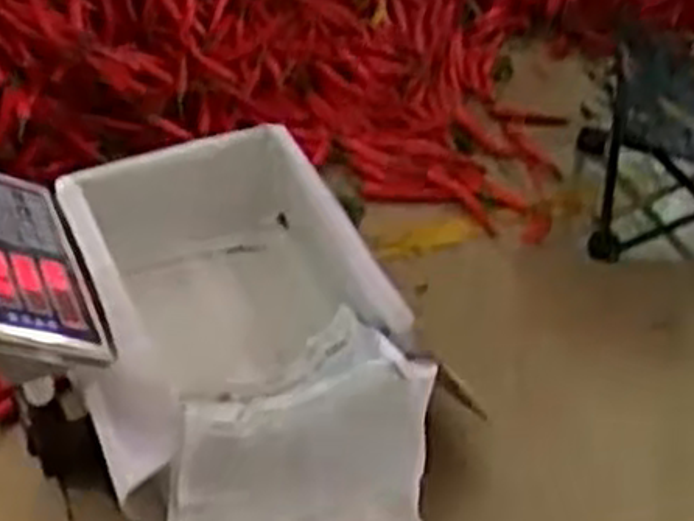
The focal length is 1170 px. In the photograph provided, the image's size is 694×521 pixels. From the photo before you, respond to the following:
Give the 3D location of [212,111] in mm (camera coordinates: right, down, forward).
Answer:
(-200, -222, 1718)

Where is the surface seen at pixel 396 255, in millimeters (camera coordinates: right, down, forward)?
(66, -7, 1603)

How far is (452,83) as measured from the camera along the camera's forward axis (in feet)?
6.292

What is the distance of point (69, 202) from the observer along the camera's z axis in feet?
4.094

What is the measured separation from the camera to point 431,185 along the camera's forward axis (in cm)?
168.0

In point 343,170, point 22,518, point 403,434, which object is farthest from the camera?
point 343,170

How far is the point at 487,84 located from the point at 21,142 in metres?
0.728

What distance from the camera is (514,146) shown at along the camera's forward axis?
1.738 metres

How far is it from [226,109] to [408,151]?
0.277m

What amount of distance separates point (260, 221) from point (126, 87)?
38.4 centimetres

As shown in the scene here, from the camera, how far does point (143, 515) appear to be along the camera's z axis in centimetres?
117.2

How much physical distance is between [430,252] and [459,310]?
99 millimetres

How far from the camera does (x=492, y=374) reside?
1.488 meters

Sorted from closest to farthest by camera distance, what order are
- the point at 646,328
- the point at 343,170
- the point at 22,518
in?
the point at 22,518 < the point at 646,328 < the point at 343,170

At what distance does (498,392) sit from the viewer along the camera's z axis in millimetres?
1462

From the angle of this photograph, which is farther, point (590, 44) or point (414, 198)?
point (590, 44)

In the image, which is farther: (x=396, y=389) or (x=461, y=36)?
(x=461, y=36)

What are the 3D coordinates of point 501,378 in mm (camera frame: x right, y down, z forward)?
(192, 147, 1483)

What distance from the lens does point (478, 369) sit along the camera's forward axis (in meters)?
1.496

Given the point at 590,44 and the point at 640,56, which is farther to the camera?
the point at 590,44

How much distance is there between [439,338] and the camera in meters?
1.528

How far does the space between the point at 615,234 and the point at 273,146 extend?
21.77 inches

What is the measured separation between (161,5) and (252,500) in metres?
0.859
